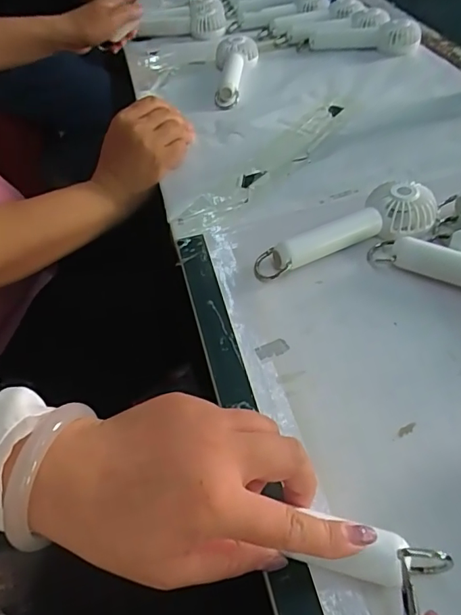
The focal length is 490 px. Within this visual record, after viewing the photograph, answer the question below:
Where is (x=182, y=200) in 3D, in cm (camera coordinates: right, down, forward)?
(-4.8, -10.5, 48.1)

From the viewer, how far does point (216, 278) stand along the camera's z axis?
40.6 centimetres

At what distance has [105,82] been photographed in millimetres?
1092

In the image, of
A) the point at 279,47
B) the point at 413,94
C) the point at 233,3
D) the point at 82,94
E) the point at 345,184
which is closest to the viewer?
the point at 345,184

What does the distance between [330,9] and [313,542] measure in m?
0.781

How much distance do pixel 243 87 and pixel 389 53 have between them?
219mm

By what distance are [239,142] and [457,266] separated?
283 millimetres

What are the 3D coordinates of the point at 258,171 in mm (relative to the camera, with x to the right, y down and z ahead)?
(29, -142, 509)

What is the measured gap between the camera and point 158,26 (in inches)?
30.60

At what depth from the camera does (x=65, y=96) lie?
1110mm

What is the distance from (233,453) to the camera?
224mm

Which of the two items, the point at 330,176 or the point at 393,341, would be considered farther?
the point at 330,176

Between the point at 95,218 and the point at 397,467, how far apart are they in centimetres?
35.8

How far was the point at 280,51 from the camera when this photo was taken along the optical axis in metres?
0.726

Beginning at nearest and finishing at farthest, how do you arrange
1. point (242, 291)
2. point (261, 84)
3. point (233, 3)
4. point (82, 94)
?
point (242, 291) → point (261, 84) → point (233, 3) → point (82, 94)

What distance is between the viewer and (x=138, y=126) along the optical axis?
49.2cm

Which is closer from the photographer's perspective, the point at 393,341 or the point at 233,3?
the point at 393,341

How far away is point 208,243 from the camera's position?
17.23 inches

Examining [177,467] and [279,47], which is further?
[279,47]

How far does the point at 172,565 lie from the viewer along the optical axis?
222 millimetres

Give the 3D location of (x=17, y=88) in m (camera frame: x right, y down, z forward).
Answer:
(-0.458, -0.472, 1.052)

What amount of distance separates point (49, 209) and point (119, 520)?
33.3 cm

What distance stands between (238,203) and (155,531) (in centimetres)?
33.4
